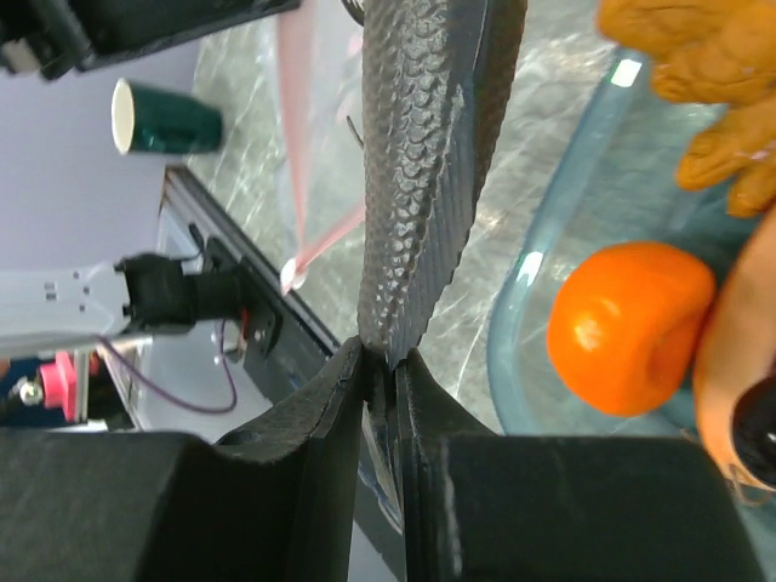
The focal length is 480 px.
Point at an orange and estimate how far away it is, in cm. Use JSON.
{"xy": [628, 312], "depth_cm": 20.4}
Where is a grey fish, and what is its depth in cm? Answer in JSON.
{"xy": [440, 57], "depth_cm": 9.7}
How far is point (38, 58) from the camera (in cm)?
15.5
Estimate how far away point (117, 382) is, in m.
1.135
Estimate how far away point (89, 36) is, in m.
0.163
